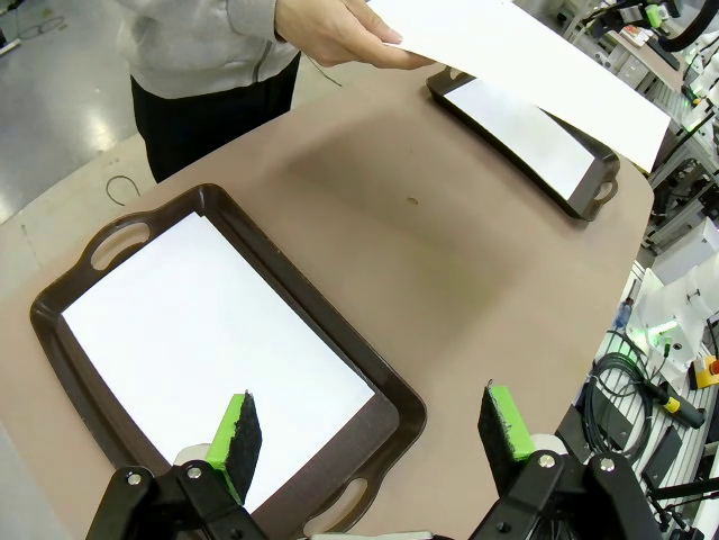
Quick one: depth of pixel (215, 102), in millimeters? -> 606 mm
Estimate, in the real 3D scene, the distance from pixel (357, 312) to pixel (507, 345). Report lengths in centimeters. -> 20.1 cm
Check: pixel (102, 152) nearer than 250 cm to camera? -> Yes
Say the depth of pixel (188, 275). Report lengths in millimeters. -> 442 mm
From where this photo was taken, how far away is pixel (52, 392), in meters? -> 0.347 m
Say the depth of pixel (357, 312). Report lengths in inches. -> 18.7 in
